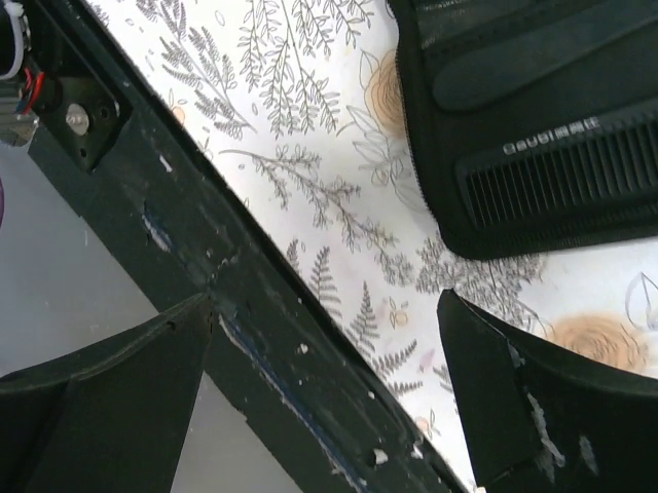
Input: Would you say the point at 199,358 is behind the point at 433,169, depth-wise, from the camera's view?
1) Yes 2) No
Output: 2)
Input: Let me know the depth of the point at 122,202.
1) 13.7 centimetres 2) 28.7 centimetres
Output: 2)
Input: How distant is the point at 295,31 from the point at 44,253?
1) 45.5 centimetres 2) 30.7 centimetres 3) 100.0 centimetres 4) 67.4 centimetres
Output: 2)
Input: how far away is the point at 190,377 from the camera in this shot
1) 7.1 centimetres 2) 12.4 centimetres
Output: 2)
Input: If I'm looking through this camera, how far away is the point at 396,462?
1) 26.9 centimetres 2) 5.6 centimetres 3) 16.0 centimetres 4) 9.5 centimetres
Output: 1)
